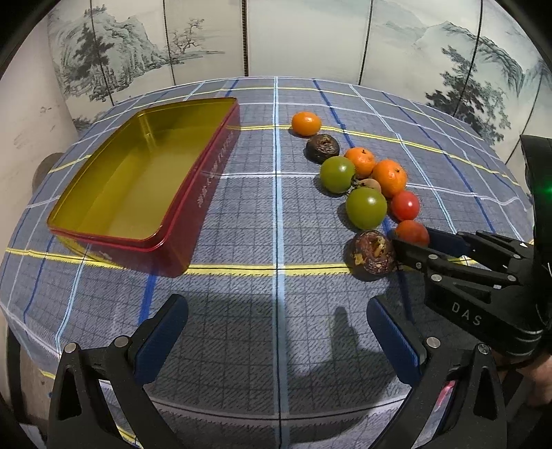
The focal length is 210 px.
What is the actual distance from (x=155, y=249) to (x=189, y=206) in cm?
4.4

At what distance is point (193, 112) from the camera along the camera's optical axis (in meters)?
0.259

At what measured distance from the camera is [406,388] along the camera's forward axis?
0.328ft

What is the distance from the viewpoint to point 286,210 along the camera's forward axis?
7.52 inches

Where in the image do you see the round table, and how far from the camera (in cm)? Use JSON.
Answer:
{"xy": [276, 311], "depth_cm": 14.0}

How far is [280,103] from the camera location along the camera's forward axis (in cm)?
34.1

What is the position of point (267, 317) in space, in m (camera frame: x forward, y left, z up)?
(0.137, 0.006, -0.057)

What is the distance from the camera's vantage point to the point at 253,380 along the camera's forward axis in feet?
0.361

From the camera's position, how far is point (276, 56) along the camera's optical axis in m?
0.643

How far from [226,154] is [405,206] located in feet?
0.643

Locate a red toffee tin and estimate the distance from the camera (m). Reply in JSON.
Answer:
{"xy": [145, 193], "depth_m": 0.203}

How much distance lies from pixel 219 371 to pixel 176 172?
8.33 inches

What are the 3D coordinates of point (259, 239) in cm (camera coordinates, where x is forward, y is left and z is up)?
(17.4, 1.4, -0.4)

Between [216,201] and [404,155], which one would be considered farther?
[404,155]

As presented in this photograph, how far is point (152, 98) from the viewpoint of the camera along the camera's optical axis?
1.383ft

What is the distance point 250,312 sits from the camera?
0.139 metres

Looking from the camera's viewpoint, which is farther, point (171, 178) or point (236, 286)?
point (171, 178)

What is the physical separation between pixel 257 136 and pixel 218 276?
199mm

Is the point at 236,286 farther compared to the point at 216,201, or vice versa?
the point at 216,201

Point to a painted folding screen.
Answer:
(276, 38)
